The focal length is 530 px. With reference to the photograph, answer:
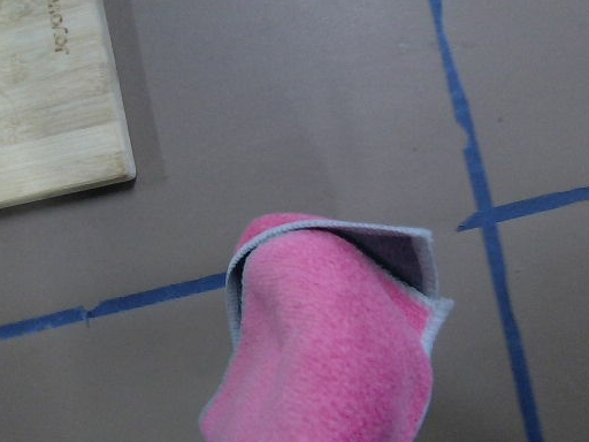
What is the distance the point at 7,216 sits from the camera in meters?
0.353

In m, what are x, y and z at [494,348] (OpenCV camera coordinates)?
(0.125, 0.080, 0.339)

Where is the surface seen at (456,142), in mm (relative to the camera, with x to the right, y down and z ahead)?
(101, -49, 339)

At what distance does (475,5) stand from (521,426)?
0.871ft

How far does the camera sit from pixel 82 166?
33.4 centimetres

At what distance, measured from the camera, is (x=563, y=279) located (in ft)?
1.105

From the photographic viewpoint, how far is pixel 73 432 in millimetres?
352

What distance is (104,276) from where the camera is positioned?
35.0cm

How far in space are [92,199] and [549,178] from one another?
293mm

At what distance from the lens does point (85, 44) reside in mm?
333

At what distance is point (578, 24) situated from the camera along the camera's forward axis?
33.5cm

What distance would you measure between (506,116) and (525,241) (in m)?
0.078

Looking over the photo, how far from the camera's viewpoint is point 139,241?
0.349 meters

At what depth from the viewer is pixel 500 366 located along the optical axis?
33.9 cm

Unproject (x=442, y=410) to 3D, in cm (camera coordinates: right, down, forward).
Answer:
(9.4, 12.0, 34.1)

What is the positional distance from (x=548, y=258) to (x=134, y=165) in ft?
0.884

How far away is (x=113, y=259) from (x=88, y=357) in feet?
0.224
